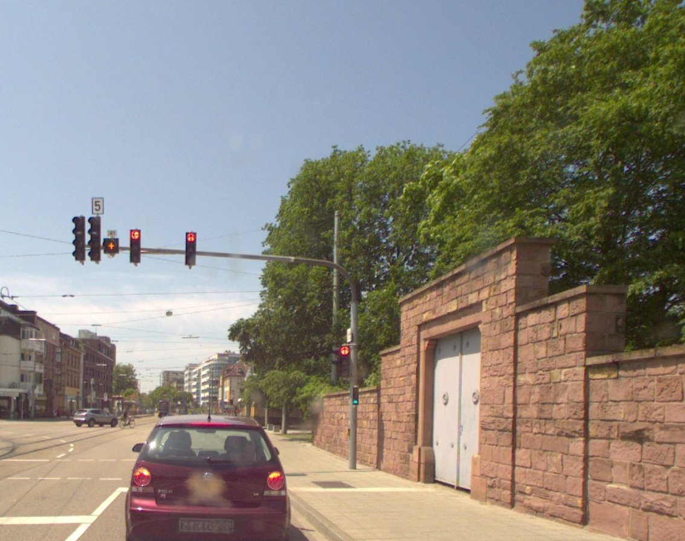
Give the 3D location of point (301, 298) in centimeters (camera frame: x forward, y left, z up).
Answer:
(2846, 204, -130)

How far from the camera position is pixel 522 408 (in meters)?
8.99

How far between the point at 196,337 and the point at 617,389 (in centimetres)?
5293

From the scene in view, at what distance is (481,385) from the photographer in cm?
1007

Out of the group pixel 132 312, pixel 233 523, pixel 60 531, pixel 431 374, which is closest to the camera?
pixel 233 523

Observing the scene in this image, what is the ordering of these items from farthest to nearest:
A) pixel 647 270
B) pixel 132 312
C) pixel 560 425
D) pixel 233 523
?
pixel 132 312, pixel 647 270, pixel 560 425, pixel 233 523

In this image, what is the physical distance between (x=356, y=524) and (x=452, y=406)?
5136 millimetres

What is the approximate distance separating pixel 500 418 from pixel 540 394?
3.34 ft

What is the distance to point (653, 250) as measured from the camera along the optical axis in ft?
50.6

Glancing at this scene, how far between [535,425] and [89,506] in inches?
252

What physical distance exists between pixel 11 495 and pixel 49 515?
2.42m

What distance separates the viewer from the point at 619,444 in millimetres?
7143

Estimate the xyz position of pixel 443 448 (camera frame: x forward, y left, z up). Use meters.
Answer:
(11.87, -1.92, -3.43)

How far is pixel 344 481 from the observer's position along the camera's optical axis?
1199 cm

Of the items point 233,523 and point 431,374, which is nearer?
point 233,523

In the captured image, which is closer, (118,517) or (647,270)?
(118,517)

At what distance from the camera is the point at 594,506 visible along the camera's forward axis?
289 inches

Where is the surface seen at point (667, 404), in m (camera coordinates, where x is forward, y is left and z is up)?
(6.64, -3.10, -1.37)

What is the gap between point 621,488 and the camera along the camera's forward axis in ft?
22.8

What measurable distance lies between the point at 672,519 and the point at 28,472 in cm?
1198

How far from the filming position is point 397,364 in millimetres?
14243

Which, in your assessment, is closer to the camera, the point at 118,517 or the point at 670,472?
the point at 670,472

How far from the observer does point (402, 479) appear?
1246cm
